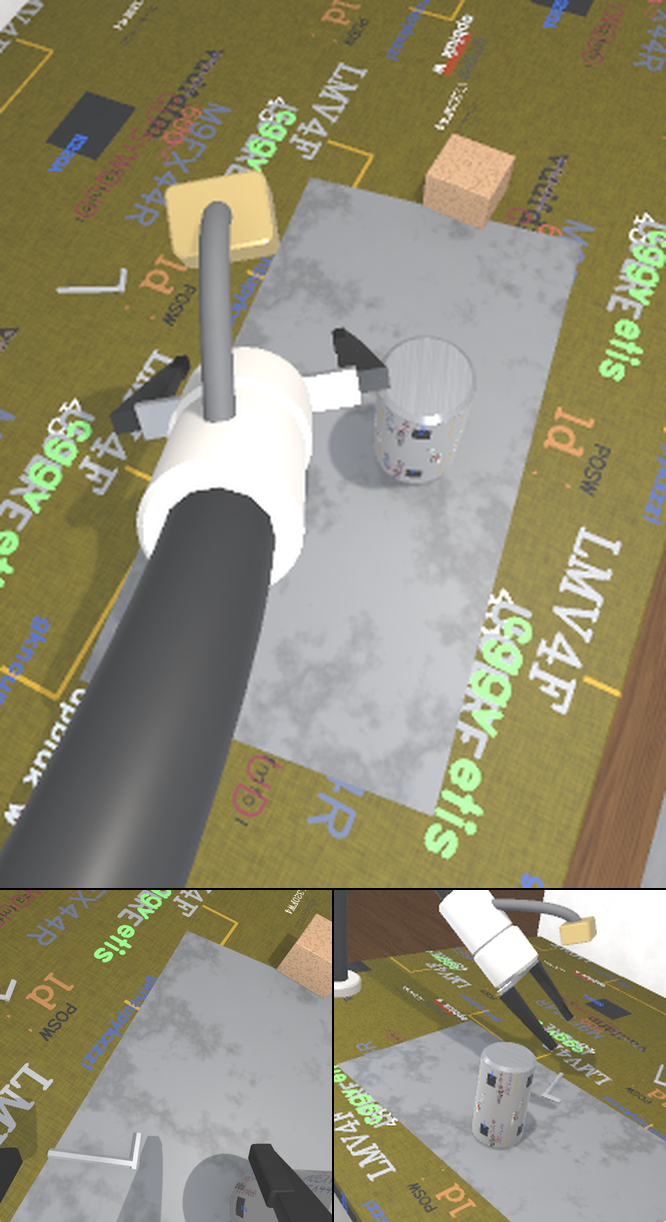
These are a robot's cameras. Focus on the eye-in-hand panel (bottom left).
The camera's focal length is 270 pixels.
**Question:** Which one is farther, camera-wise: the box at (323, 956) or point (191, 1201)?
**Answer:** the box at (323, 956)

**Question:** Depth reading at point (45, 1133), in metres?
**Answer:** 0.221 m

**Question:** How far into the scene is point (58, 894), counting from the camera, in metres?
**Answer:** 0.322 m

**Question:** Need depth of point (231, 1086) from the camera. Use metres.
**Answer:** 0.253 m

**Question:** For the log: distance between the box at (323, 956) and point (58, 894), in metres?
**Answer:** 0.310 m

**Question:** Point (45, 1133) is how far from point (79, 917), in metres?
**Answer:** 0.246 m

